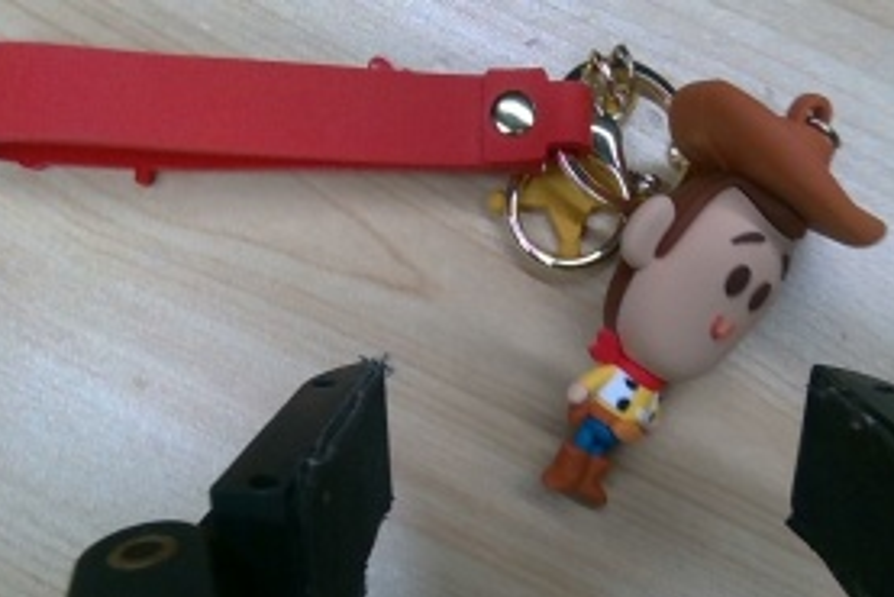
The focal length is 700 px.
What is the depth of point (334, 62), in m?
0.13
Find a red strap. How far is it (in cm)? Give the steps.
Pixel: (82, 104)
Edges: (271, 166), (276, 63)
Apparent span = sqrt((276 - 271)^2 + (166 - 63)^2) = 103 px
Physical span: about 1.7 cm
Depth = focal length * physical span / apparent span = 700 * 1.7 / 103 = 11.6 cm
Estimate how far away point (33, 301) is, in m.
0.13
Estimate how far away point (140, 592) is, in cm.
6.0
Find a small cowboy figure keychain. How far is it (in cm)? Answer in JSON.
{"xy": [708, 233], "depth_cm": 10.8}
